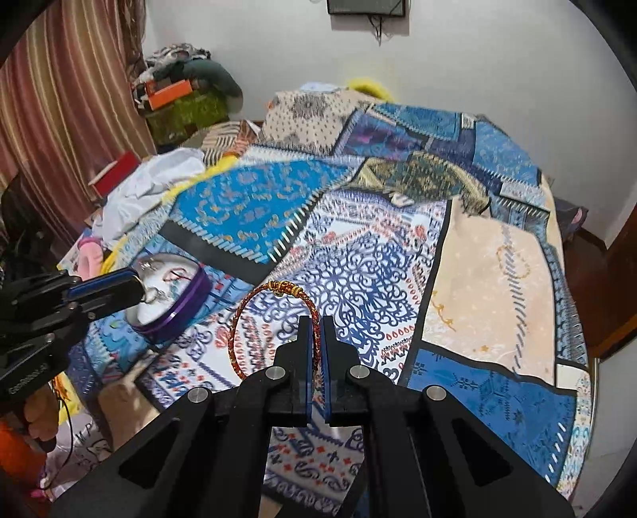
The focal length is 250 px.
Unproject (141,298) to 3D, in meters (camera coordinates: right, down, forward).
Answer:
(-0.105, 0.021, 0.126)

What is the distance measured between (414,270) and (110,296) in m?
0.225

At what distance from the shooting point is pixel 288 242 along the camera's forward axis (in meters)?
0.282

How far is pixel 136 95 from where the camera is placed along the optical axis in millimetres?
1081

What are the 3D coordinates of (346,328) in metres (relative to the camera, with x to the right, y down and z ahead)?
(0.026, 0.046, 0.171)

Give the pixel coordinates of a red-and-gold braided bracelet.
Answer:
(238, 318)

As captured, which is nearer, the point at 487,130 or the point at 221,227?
the point at 221,227

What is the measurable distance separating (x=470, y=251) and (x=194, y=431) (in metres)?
0.273

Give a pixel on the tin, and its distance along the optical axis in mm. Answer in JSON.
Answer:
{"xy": [186, 297], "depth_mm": 215}

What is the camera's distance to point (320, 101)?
529mm

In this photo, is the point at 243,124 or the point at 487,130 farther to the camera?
the point at 243,124

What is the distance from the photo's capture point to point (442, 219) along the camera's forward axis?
0.748ft

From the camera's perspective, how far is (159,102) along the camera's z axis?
3.371 feet

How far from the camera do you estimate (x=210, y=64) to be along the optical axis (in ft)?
3.512

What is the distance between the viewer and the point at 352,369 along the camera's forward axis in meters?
0.079

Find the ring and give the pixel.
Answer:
[153, 296]

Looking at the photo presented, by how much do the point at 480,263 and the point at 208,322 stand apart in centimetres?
26.9

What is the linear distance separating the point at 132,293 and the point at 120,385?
0.389ft

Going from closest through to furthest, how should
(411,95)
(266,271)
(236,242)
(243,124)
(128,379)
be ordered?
(128,379), (266,271), (236,242), (243,124), (411,95)

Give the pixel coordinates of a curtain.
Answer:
(59, 99)

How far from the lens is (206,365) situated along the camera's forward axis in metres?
0.160
